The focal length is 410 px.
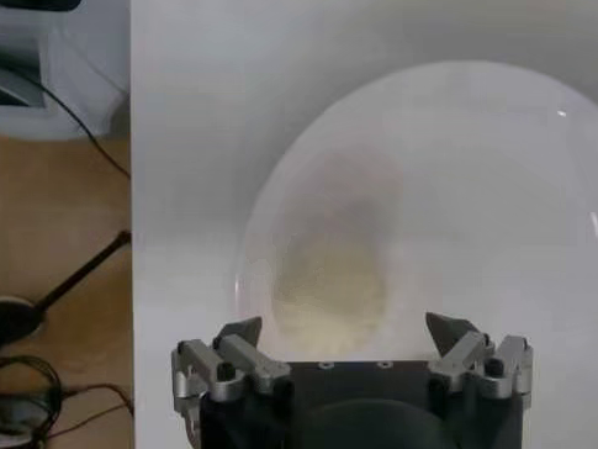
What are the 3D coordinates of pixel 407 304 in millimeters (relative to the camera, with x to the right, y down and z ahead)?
(81, 59, 295)

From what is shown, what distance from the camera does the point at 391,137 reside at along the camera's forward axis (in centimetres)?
27.1

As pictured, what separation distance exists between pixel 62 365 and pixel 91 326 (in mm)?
130

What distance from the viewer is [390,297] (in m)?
0.29

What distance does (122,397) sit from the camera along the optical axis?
3.472ft

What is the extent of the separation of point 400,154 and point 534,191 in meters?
0.10

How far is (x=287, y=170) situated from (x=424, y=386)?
6.32 inches

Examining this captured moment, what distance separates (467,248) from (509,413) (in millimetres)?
169

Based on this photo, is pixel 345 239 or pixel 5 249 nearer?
pixel 345 239

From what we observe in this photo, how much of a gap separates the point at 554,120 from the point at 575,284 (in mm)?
123

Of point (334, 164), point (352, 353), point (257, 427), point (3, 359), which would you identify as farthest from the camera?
point (3, 359)

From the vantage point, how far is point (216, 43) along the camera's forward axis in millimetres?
283

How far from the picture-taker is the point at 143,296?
30.0 centimetres

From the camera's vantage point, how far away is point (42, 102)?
783 mm

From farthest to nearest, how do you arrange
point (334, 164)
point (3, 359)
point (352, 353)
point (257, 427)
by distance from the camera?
point (3, 359) > point (352, 353) > point (334, 164) > point (257, 427)

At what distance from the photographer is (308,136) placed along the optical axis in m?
0.26

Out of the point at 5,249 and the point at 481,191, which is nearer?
the point at 481,191

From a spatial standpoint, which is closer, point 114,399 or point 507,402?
point 507,402

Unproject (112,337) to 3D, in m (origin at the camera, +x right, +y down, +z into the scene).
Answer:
(-0.461, 0.281, 1.035)

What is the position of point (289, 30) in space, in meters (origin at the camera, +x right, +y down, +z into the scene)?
(-0.006, -0.134, 0.282)

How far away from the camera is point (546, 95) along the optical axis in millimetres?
259

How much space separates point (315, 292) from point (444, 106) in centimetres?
15.5

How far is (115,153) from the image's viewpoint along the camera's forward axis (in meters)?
0.94
